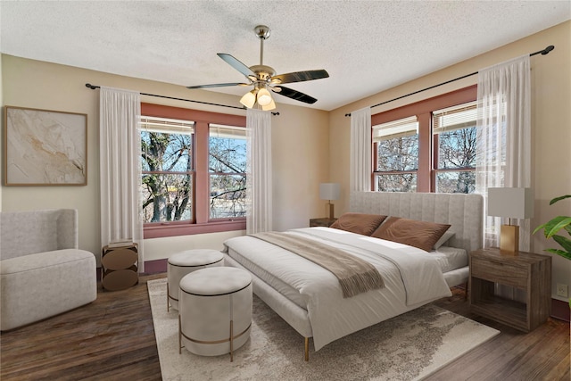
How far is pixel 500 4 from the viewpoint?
2322mm

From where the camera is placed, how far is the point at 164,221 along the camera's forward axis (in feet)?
14.2

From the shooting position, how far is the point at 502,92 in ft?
9.51

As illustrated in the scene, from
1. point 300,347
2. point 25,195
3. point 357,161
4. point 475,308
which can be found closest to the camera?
point 300,347

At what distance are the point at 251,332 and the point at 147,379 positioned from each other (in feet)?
2.73

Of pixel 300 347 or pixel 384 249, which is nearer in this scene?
pixel 300 347

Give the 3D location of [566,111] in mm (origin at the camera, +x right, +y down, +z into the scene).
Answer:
(2703, -765, 2551)

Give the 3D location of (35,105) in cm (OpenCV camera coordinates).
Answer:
(-318, -108, 337)

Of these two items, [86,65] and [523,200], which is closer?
[523,200]

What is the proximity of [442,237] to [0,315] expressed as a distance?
443 centimetres

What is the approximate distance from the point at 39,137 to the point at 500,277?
5421 millimetres

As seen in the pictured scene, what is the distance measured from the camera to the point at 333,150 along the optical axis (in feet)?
18.4

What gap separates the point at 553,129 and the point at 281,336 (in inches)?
129

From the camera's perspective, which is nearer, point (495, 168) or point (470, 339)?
point (470, 339)

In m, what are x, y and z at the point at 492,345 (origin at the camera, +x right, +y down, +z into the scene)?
(1.68, 1.26, 2.15)

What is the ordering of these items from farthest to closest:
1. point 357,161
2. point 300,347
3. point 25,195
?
point 357,161, point 25,195, point 300,347

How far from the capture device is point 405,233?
3.21 metres

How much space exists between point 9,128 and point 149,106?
162 centimetres

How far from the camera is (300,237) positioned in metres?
3.20

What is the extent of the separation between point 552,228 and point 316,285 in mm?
1689

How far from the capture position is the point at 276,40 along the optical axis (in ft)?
9.47

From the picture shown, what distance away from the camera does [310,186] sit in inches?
218

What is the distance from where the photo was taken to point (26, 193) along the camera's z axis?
3361mm
